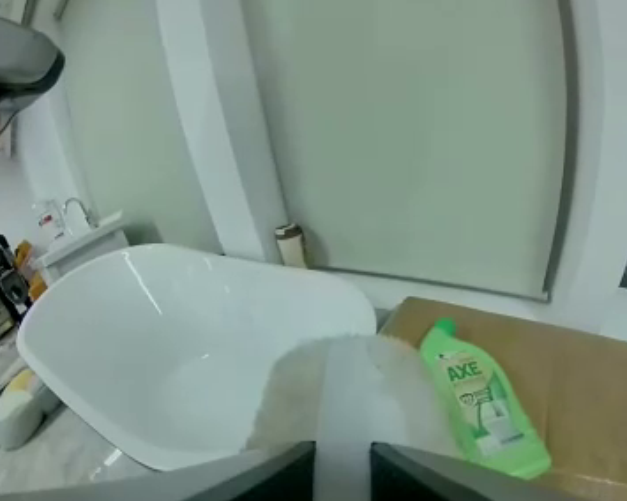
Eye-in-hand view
tub pixel ... [173, 325]
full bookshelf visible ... false
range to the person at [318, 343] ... no person in this image
